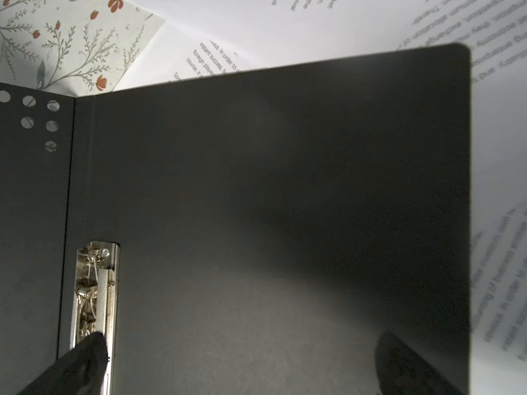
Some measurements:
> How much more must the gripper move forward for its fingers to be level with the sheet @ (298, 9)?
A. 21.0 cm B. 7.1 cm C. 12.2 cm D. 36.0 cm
C. 12.2 cm
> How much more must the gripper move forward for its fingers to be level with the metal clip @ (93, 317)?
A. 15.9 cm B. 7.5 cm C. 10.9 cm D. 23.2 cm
B. 7.5 cm
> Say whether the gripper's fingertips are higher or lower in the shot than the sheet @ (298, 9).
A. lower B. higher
A. lower
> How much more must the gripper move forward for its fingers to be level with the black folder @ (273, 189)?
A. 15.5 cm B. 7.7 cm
B. 7.7 cm
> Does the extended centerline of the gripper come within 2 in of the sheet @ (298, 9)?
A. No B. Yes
A. No
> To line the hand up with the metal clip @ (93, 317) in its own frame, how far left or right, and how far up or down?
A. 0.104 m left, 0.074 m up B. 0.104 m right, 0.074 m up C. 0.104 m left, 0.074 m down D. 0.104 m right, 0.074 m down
C. 0.104 m left, 0.074 m down
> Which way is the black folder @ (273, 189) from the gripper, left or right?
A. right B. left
A. right
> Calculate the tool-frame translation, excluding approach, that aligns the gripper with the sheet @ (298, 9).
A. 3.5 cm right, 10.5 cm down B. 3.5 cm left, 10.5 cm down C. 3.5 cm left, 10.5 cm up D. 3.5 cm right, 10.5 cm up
D. 3.5 cm right, 10.5 cm up
